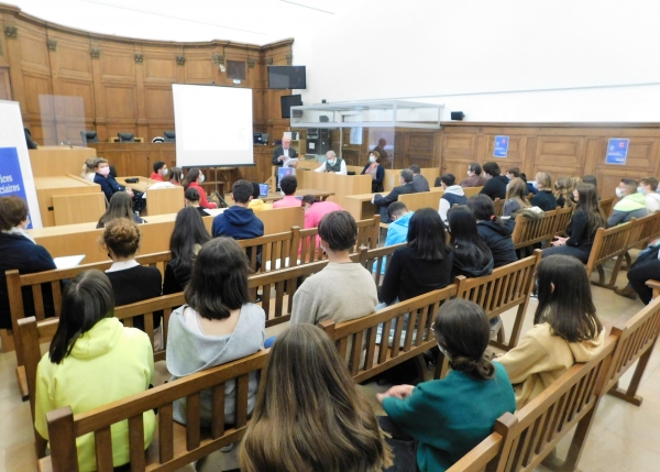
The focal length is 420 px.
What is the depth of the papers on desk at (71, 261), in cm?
272.9
